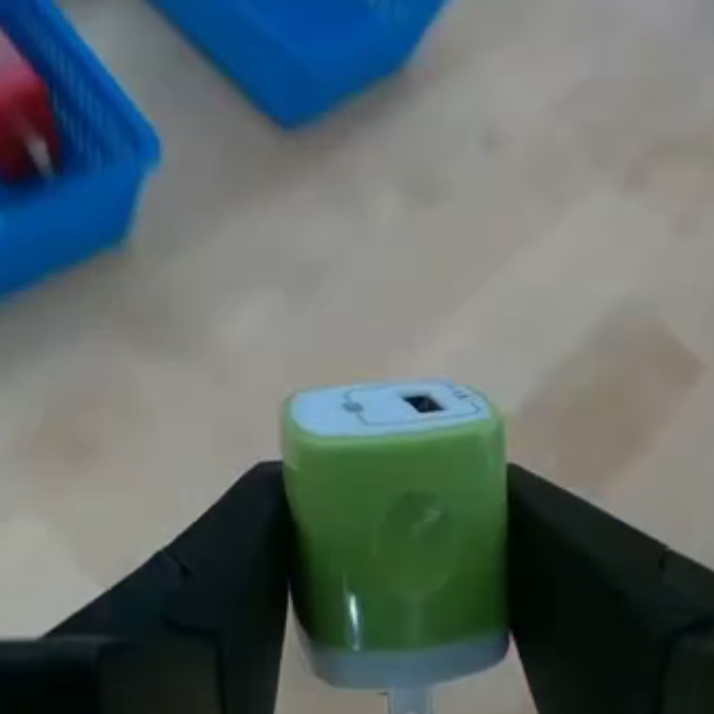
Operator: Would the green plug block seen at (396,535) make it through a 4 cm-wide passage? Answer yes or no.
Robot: yes
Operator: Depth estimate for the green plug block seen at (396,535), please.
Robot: roughly 0.085 m
